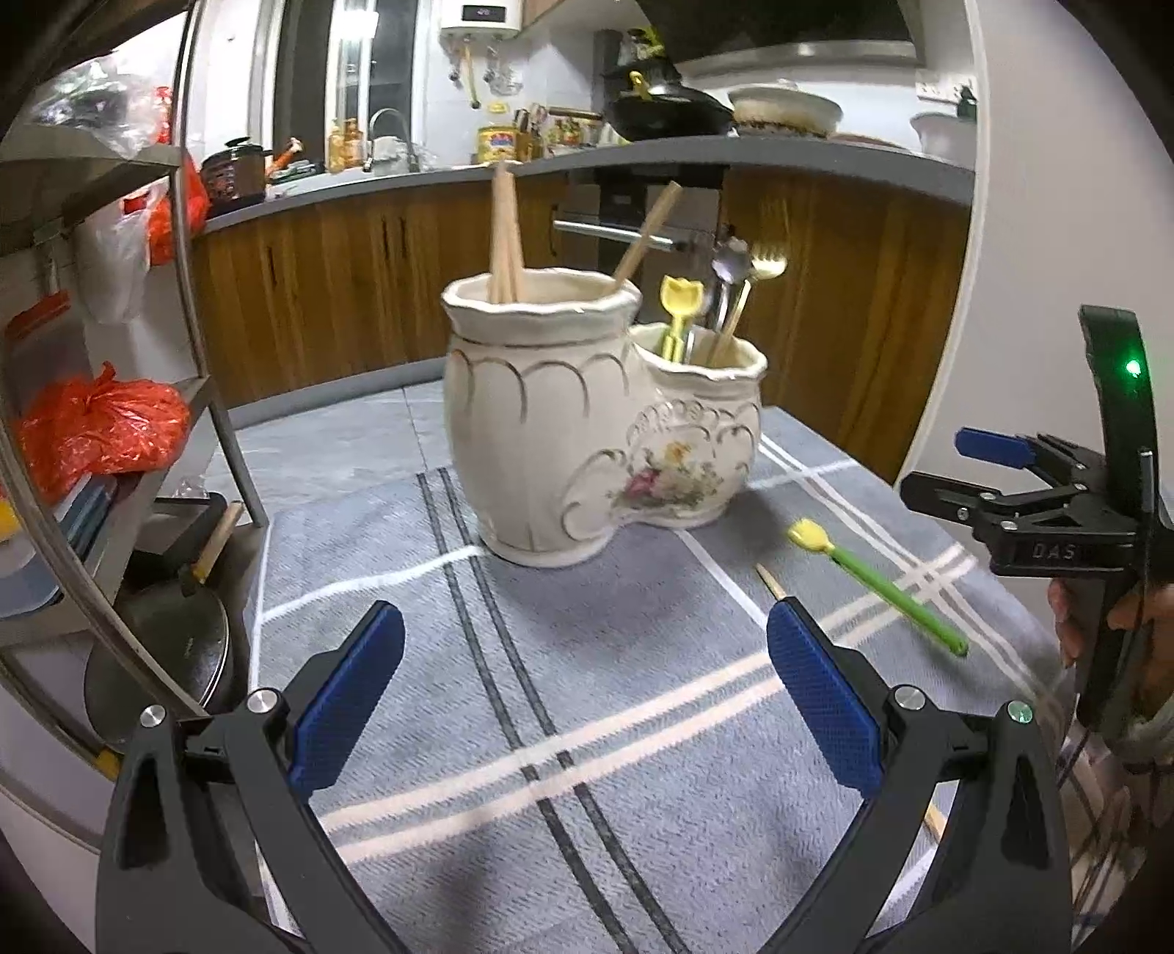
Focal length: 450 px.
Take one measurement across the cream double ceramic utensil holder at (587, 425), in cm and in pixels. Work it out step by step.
Physical size ~ 13.7 cm
Edges: (603, 275), (607, 541)
Size in the image = sqrt((607 - 603)**2 + (541 - 275)**2) = 266 px
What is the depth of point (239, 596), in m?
0.628
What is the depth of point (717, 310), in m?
0.266
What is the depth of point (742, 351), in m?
0.242
